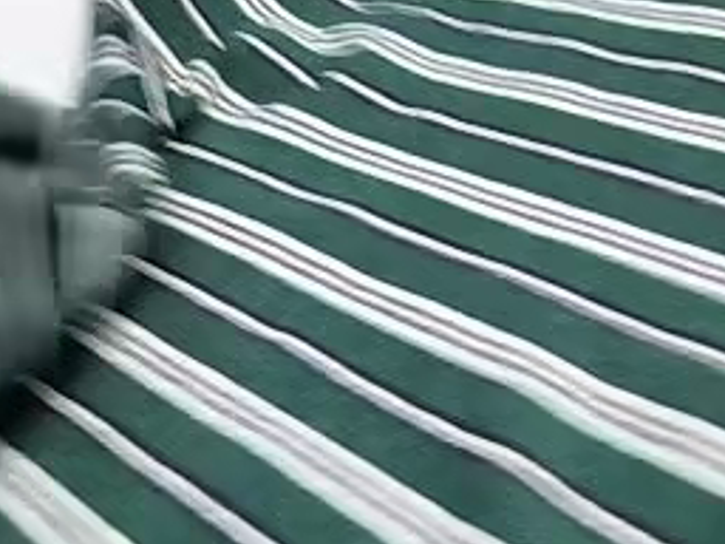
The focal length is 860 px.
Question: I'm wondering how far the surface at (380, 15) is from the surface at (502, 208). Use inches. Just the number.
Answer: 4.1

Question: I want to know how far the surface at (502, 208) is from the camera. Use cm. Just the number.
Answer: 21.1

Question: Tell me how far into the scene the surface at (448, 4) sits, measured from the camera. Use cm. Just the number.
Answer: 28.8

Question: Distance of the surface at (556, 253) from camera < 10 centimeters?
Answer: no

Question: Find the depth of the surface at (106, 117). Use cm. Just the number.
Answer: 26.3

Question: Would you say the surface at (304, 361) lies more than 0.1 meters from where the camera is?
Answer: yes

